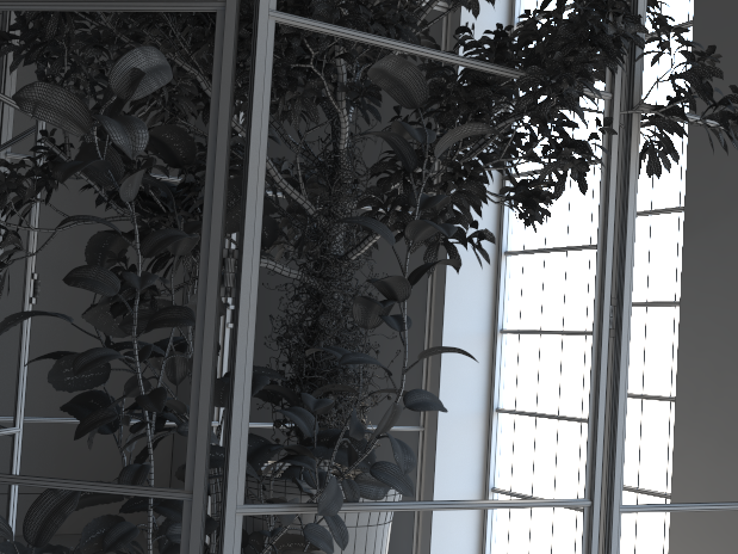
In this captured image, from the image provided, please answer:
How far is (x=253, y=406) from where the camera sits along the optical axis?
23.9 feet

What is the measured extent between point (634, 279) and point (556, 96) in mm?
2232

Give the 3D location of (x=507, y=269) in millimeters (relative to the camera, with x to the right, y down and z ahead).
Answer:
(740, -40, 5725)

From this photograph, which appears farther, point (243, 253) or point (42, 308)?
point (42, 308)

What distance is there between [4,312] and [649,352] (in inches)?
194

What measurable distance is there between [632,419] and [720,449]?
1108 mm

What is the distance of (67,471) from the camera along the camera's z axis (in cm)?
795

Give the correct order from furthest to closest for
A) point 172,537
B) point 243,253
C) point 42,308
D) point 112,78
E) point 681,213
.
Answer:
point 42,308 → point 681,213 → point 172,537 → point 243,253 → point 112,78

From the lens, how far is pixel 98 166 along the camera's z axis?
2.27 m

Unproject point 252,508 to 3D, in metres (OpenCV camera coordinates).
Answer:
(-0.26, 0.52, 2.34)

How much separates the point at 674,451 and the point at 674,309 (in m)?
0.96

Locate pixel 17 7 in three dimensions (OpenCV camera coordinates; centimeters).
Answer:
(-82, -63, 245)

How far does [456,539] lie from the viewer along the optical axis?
18.2 ft

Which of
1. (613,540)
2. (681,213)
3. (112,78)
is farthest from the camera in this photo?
(681,213)

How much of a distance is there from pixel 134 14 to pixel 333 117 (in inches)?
27.0

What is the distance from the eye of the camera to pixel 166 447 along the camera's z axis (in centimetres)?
839

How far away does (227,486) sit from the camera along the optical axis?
7.56ft

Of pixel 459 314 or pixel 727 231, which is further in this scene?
pixel 459 314

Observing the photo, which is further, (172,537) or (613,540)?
(613,540)

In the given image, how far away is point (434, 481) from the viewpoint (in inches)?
216

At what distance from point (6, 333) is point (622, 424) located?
19.3 ft

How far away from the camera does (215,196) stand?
234 centimetres

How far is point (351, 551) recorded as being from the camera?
3.31 m
